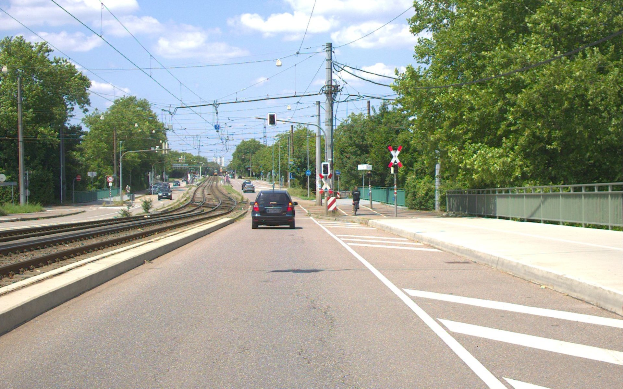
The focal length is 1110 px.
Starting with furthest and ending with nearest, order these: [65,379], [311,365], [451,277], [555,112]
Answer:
[555,112], [451,277], [311,365], [65,379]

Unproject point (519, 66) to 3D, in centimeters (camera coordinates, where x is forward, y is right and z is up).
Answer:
(4506, 852, 501)

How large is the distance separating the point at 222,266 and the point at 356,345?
10.0m

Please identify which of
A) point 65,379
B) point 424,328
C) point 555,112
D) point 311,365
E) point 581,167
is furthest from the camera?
point 581,167

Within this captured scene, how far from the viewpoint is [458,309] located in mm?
13300

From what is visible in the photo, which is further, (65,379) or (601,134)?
(601,134)

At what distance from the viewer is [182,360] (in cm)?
943

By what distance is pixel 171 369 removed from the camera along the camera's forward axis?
8.94 meters

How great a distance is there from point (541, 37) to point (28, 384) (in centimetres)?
3991

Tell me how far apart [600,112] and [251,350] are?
37.5 meters

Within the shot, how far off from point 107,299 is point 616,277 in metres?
6.66

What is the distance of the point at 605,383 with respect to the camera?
837 centimetres

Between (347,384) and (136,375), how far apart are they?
1.66 m

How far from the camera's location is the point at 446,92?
48550 millimetres

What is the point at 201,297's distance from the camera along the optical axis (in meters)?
14.4

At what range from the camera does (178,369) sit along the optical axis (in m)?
8.92

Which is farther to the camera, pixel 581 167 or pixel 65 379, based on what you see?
pixel 581 167

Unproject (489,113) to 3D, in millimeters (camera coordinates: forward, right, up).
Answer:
(45920, 7440, 3178)

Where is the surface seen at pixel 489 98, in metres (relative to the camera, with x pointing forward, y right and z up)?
(46.02, 7.47, 3.78)

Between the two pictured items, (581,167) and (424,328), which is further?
(581,167)

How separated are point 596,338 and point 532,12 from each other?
3914 cm

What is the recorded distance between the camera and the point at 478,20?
47481mm

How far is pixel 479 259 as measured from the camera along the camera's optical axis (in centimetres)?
2262
